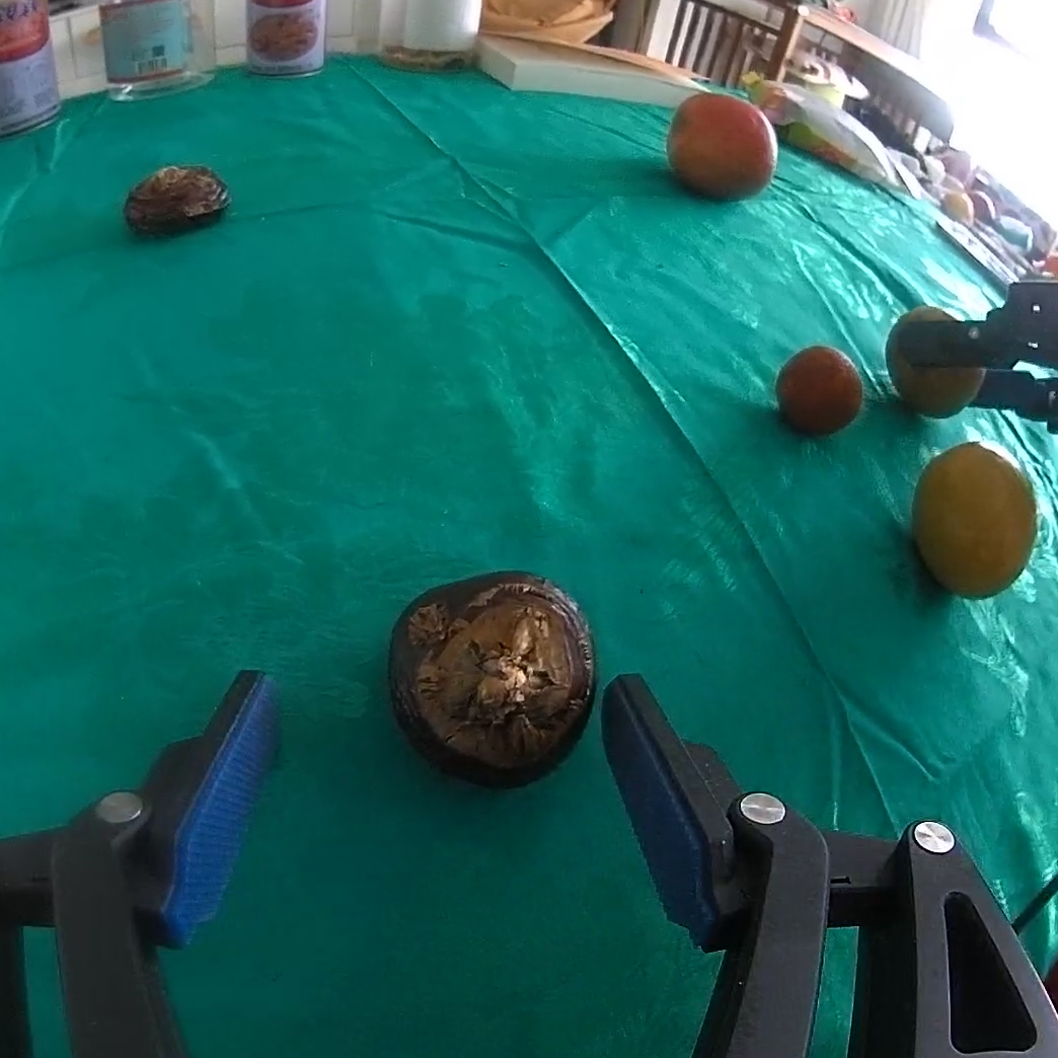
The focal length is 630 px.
With y measured upward from the image's bottom edge, is the y of the dark brown dried fruit at (493,678) greater than the y of the white-filled jar?

no

Would a camera move just long enough to touch the dark brown dried fruit at (493,678) be too short to touch the white-filled jar?

yes

In a depth map coloured red for near and blue for far, would the white-filled jar be redder than the dark brown dried fruit at (493,678)?

no

